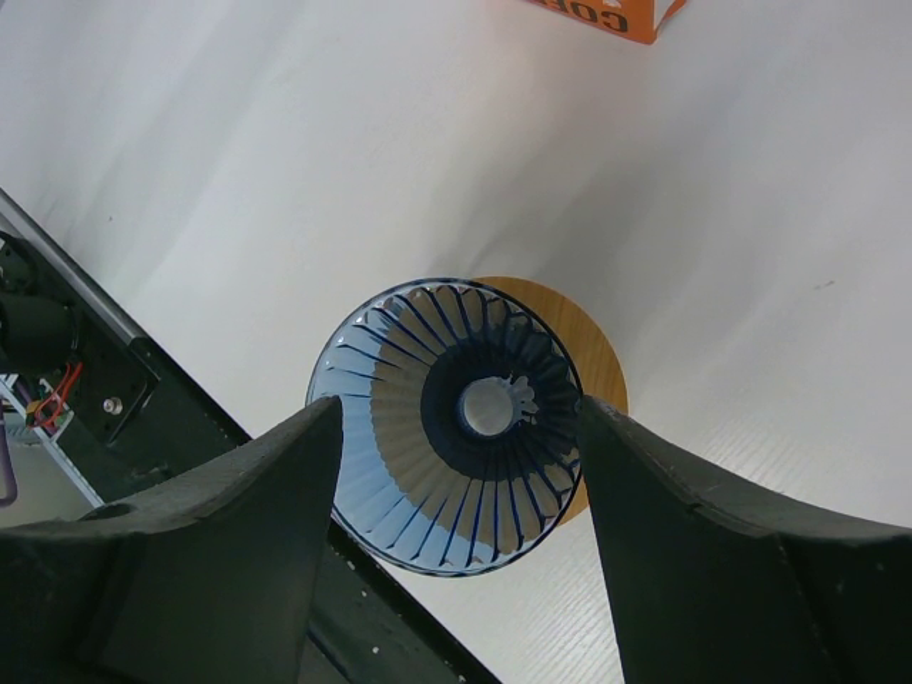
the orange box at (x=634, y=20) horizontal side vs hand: right
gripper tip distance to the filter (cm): 9.8
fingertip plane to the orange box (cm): 26.6
